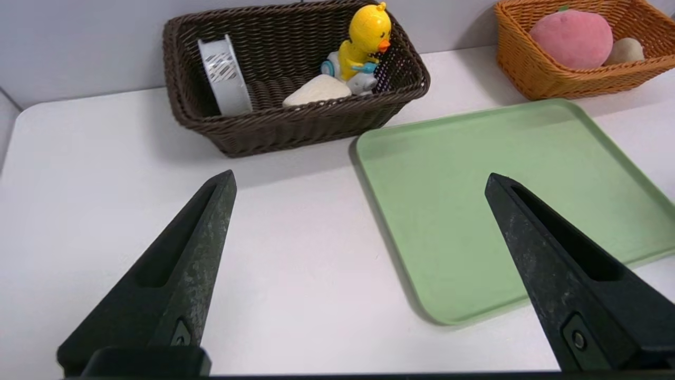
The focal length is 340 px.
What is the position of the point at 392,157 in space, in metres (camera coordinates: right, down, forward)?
(0.075, -0.048, 0.462)

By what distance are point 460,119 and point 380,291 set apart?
292 millimetres

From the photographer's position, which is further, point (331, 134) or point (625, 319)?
point (331, 134)

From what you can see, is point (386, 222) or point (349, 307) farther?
point (386, 222)

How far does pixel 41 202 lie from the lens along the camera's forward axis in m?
0.397

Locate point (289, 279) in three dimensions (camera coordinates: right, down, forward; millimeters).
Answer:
(-50, 94, 362)

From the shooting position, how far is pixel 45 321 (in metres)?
0.326

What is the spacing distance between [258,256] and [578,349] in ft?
1.086

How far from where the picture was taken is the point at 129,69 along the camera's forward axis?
0.477 m

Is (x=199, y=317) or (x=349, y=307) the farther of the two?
(x=349, y=307)

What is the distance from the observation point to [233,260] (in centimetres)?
37.1

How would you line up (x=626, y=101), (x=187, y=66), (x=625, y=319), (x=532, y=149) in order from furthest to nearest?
(x=626, y=101), (x=532, y=149), (x=187, y=66), (x=625, y=319)

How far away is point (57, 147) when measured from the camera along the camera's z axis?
443 millimetres

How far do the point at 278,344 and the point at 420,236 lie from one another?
0.194 m

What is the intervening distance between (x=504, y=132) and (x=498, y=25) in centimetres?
23.5

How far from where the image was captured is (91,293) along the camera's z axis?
34.3cm

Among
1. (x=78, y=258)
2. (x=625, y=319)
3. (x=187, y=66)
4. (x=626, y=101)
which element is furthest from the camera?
(x=626, y=101)

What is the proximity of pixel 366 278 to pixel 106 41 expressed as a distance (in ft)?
1.461

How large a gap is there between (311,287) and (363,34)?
312 millimetres

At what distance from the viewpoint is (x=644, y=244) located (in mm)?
407

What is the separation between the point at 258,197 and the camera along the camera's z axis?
418 millimetres

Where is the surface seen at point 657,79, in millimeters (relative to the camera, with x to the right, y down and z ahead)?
(566, -198, 595)

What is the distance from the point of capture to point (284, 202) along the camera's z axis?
16.38 inches
